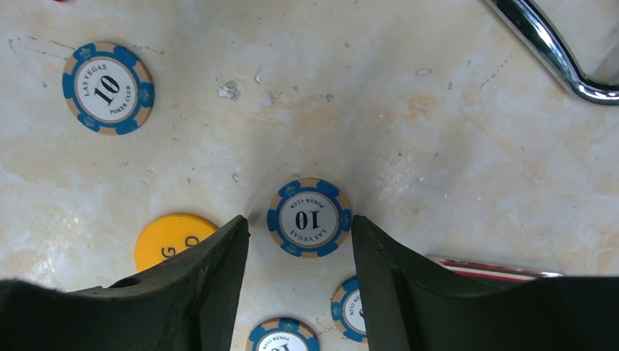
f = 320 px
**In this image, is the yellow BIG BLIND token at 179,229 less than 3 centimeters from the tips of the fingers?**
No

